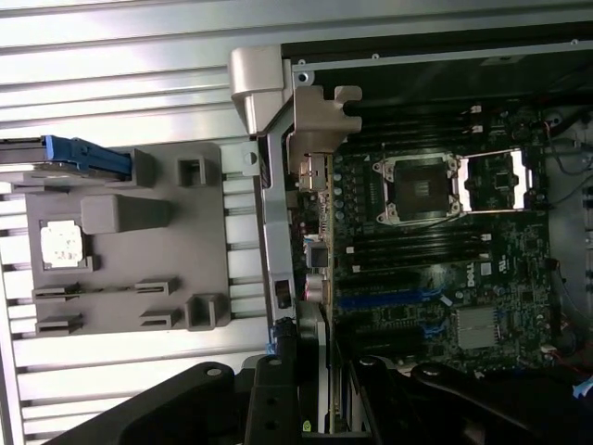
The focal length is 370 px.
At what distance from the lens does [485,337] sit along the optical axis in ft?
1.317

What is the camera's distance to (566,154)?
413 millimetres

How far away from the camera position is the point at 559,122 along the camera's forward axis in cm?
41.3

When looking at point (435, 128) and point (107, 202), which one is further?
point (435, 128)

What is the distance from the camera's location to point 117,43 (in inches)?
15.78

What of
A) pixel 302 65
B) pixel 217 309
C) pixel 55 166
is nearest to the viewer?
pixel 302 65

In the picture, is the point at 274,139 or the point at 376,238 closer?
the point at 274,139

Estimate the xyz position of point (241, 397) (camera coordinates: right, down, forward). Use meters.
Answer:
(-0.015, 0.047, 0.100)

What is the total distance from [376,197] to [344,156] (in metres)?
0.056

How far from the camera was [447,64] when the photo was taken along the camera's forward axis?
0.264 m

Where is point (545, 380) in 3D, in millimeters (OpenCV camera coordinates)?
(277, 170, 400)

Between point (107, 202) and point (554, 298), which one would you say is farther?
point (554, 298)

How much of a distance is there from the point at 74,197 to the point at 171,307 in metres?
0.162

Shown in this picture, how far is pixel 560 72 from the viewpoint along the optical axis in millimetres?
310

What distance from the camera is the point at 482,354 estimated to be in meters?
0.408

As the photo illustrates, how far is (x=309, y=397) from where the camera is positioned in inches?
5.31

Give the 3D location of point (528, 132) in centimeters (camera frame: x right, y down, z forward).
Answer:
(25.3, -10.3, 39.2)

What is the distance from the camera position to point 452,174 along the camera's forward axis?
1.293ft

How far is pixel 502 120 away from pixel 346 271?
9.37 inches

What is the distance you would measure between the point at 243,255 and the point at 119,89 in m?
0.231

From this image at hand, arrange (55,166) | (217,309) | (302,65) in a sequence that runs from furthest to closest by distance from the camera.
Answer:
(217,309), (55,166), (302,65)

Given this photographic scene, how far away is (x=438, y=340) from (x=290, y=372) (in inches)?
13.97

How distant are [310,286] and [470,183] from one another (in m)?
0.308
